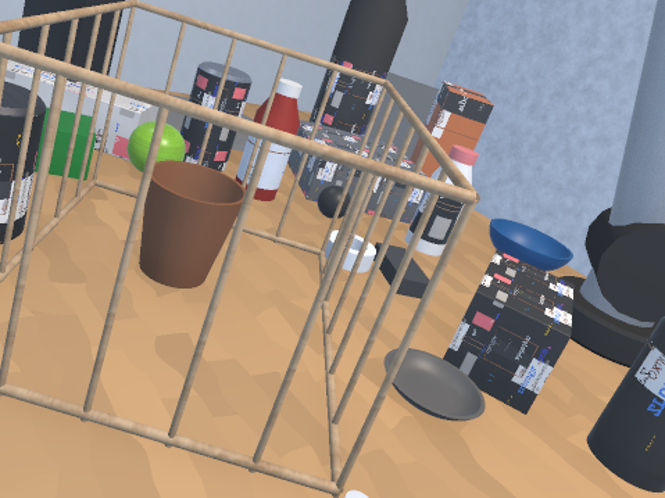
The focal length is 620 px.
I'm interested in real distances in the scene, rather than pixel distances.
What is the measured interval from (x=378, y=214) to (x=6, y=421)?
269 mm

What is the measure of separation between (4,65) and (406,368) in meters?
0.35

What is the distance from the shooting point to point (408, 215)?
81.5cm

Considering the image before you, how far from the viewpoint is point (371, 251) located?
0.64 m

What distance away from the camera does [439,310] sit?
0.62 meters

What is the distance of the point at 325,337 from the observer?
485mm

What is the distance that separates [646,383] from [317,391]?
223mm

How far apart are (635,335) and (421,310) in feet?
1.36

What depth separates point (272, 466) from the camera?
0.35 meters

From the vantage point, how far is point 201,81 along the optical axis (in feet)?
2.25

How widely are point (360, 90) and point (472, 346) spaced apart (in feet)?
1.63

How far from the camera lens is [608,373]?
62.7 centimetres

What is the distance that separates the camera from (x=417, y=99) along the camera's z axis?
2.29 m

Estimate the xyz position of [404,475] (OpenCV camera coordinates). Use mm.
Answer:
(42, 134, 393)

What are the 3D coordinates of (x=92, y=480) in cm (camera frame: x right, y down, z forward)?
(-11.7, 11.3, 30.0)

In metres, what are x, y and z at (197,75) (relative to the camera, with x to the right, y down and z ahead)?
(-0.154, -0.200, 0.691)

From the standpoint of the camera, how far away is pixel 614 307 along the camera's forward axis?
644 mm
